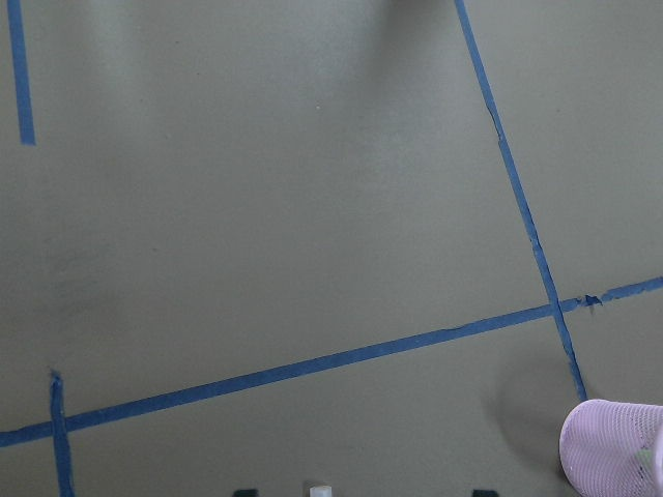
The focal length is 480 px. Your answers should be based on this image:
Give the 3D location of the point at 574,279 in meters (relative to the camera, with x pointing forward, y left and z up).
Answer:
(0.438, -0.220, -0.025)

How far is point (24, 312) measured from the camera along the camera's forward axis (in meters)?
0.34

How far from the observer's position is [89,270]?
1.152 feet

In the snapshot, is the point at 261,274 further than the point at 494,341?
No

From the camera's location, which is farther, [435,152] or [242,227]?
[435,152]

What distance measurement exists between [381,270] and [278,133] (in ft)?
0.48

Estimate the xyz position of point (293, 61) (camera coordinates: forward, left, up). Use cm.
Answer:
(42.6, 3.4, 16.8)

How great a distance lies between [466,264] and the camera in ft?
1.37

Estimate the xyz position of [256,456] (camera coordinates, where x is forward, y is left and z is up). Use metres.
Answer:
(0.347, 0.054, -0.148)

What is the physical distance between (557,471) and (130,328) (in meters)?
0.36

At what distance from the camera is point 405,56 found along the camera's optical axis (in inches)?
17.85

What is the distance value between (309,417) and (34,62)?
349 mm

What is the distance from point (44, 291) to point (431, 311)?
29.4 centimetres

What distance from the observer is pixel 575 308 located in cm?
43.1

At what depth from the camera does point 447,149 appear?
1.443ft

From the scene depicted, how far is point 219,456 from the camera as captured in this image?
0.34 metres

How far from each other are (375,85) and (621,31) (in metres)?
0.30

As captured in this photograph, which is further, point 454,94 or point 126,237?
point 454,94

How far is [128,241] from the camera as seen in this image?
0.36 meters

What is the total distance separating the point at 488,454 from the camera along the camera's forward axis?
38.4 cm

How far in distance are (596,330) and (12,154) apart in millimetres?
501

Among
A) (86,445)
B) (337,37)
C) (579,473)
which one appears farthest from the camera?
(337,37)

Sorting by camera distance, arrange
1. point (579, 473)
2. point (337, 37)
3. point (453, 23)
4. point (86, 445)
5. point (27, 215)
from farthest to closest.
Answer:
point (453, 23)
point (337, 37)
point (579, 473)
point (27, 215)
point (86, 445)
